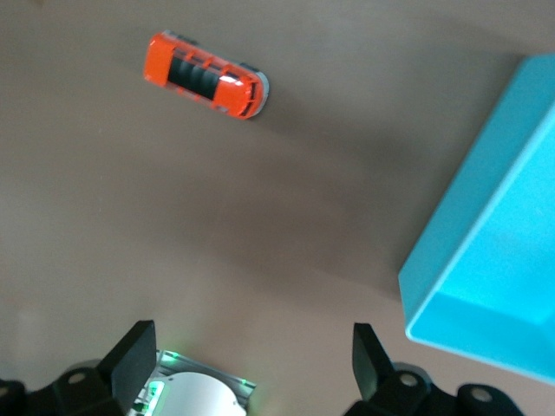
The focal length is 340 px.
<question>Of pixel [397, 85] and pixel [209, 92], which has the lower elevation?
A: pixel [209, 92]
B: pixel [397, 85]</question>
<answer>B</answer>
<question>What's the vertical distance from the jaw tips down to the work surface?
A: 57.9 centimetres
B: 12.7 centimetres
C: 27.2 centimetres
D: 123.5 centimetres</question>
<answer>C</answer>
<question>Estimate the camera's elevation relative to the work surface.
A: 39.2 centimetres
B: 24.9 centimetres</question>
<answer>A</answer>
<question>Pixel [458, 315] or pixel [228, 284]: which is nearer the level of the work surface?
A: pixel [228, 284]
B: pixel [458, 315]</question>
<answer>A</answer>
